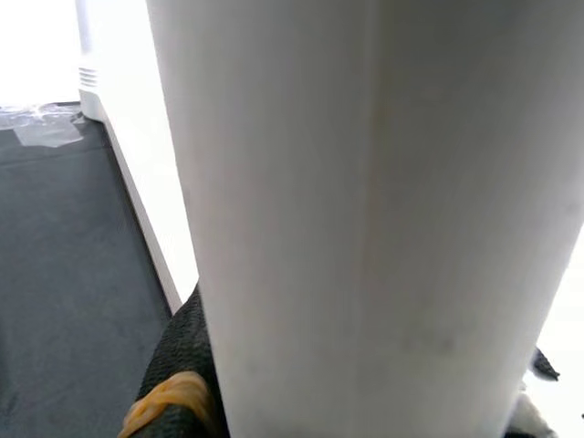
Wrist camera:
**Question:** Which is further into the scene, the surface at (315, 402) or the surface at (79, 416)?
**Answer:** The surface at (79, 416) sits farther back.

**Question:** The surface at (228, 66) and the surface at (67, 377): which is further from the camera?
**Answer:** The surface at (67, 377) is deeper.

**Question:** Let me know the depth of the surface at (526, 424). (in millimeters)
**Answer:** Close to 62 mm.

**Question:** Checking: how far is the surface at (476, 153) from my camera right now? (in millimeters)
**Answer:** Depth: 39 mm.

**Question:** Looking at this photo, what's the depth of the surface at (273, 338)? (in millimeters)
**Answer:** Estimated at 55 mm.

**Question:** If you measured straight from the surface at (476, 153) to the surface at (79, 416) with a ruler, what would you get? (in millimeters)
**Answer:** About 170 mm apart.

